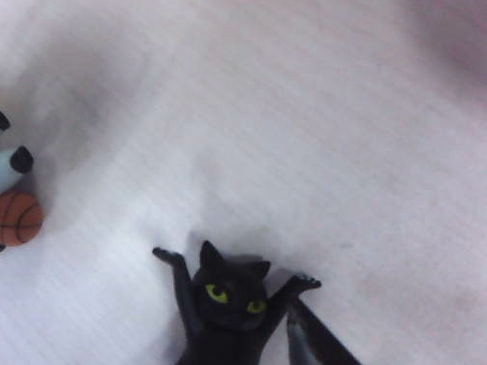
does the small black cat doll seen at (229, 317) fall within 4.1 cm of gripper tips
Yes.

